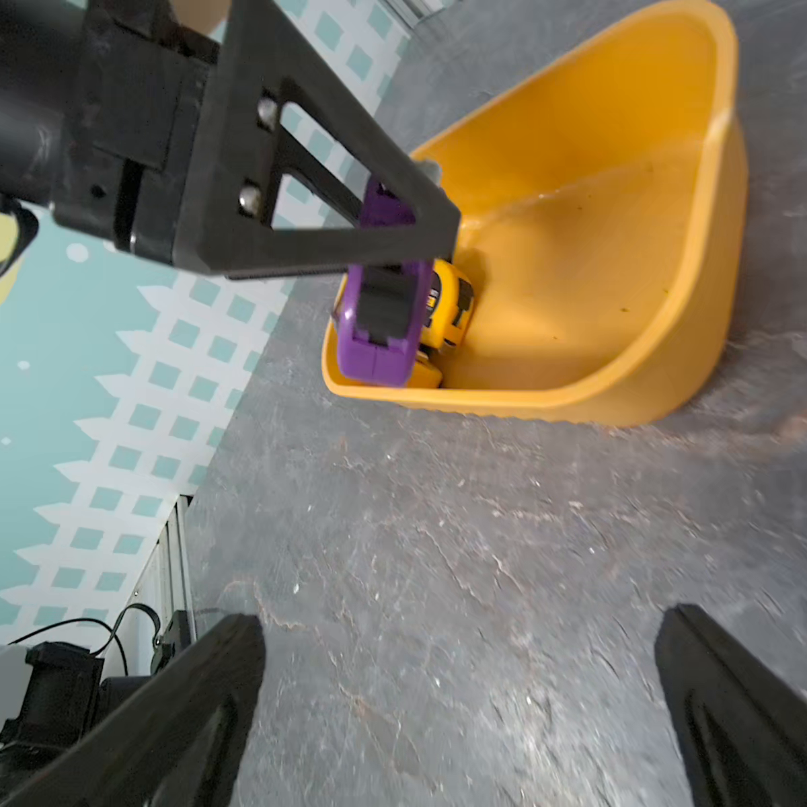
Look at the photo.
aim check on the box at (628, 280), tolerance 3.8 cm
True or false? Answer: false
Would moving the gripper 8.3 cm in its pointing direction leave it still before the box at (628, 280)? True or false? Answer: true
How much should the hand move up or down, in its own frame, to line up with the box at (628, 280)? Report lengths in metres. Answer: 0.032 m up
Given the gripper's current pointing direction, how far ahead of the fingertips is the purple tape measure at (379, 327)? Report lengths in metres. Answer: about 0.100 m
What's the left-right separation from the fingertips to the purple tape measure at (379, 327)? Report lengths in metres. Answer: 0.031 m to the left
